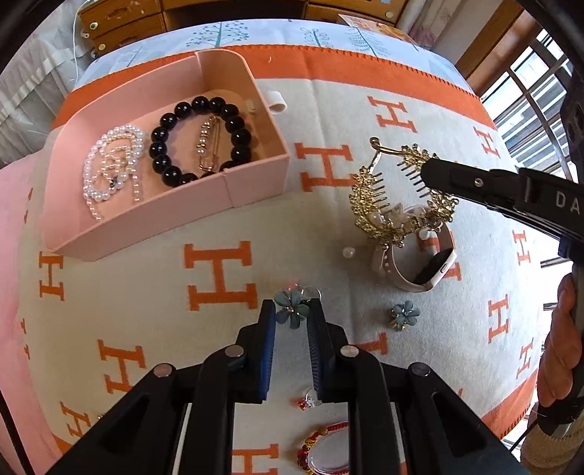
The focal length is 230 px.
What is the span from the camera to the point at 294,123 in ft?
0.59

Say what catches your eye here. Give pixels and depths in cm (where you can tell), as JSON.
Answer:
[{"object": "red-rimmed oval pendant", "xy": [326, 450]}, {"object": "pink jewelry box", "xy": [250, 180], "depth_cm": 12.7}, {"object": "pink smartwatch", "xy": [420, 264], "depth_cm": 16.4}, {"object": "small red charm", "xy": [307, 400], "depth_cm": 12.9}, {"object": "black bead bracelet", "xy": [200, 139]}, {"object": "white clip", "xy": [274, 101], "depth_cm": 14.9}]

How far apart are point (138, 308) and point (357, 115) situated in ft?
0.79

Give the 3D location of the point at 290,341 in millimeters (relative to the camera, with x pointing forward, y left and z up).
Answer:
(140, 1, -66)

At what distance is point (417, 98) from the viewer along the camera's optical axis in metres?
0.22

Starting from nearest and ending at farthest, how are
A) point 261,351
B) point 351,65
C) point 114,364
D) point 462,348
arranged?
point 261,351, point 114,364, point 462,348, point 351,65

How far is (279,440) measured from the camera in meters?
0.12

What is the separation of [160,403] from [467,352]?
0.763 feet

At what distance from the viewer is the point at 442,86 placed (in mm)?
239

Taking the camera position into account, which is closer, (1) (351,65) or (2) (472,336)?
(2) (472,336)

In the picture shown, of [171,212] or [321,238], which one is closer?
[171,212]

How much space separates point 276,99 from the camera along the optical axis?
15.0 cm

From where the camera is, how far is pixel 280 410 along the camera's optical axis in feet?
0.42

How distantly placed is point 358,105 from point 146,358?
0.28 m

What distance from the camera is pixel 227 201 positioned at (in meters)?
0.14

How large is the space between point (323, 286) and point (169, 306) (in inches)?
4.12

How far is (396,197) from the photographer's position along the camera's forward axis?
17.5 centimetres

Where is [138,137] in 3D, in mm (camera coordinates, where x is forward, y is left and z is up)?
(155, 131, 87)
